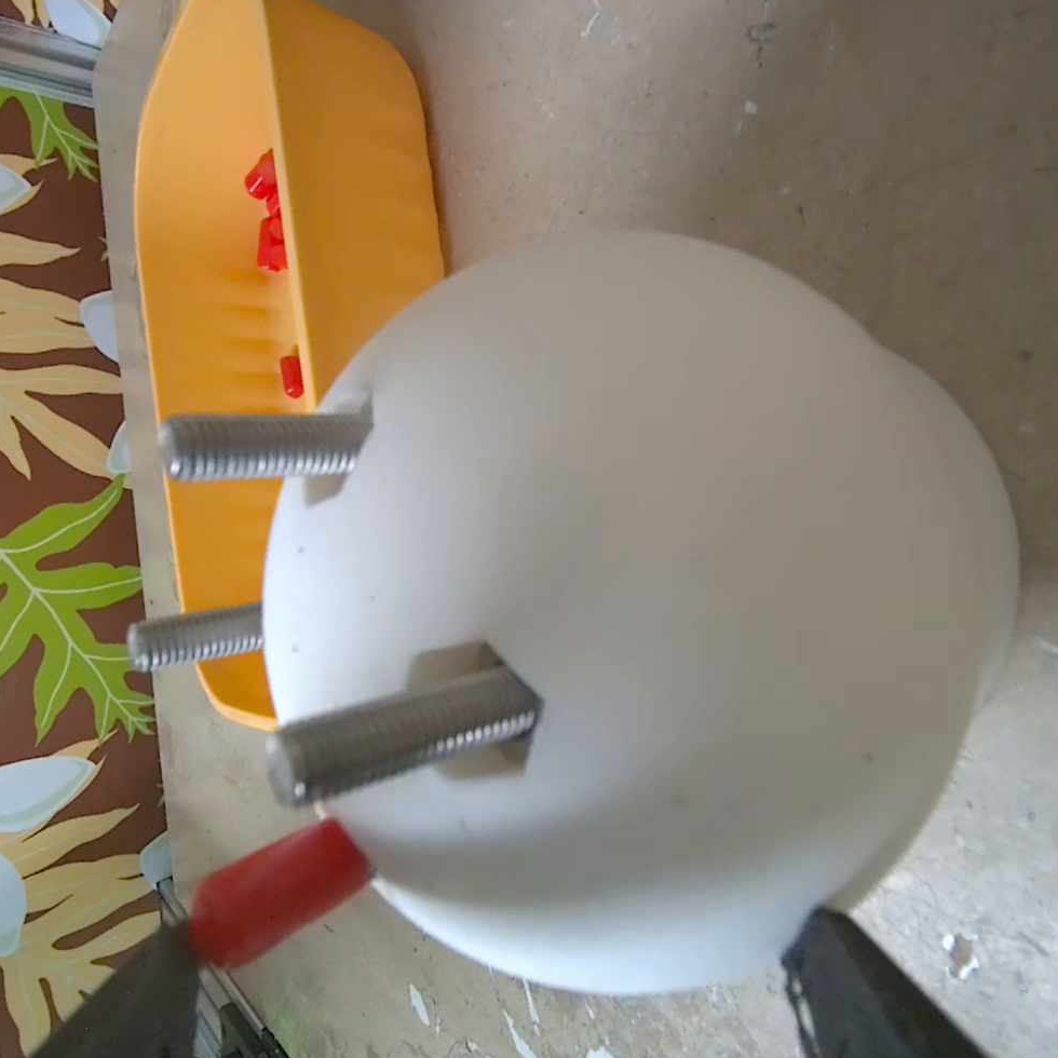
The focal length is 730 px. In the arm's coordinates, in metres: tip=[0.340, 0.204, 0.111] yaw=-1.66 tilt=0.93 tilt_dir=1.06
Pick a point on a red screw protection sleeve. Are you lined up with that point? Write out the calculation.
Red screw protection sleeve: pixel (274, 889)
Spot straight below the gripper: (499, 965)
Offset right in the image ≈ -0.021 m
Offset up in the image ≈ 0.008 m
Image right, in the arm's axes = (cos(yaw), sin(yaw)) = (cos(-1.66), sin(-1.66)) = (-0.089, -0.996)
Image up, in the arm's axes = (-sin(yaw), cos(yaw)) = (0.996, -0.089)
Move = offset right × image right + offset up × image up = -0.021 × (-0.089, -0.996) + 0.008 × (0.996, -0.089) = (0.010, 0.020) m
Target = tip + move = (0.340, 0.204) + (0.010, 0.020) = (0.350, 0.224) m
Length of the move = √(0.010² + 0.020²) = 0.022 m
Lined up (within 0.02 m)? 0.022 ≥ 0.02, so no
